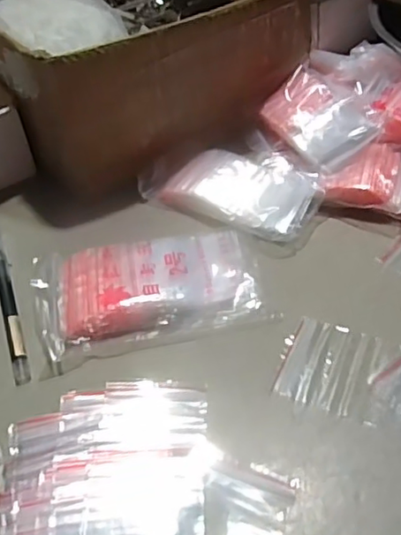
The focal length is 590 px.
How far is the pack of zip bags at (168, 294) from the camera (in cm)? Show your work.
Endpoints: (35, 320), (255, 262)
Actual size: about 15.3 cm
Size in pixels = sqrt((255 - 35)^2 + (320 - 262)^2) = 228 px
Distance = focal length * actual size / size in pixels = 590 * 15.3 / 228 = 39.6 cm
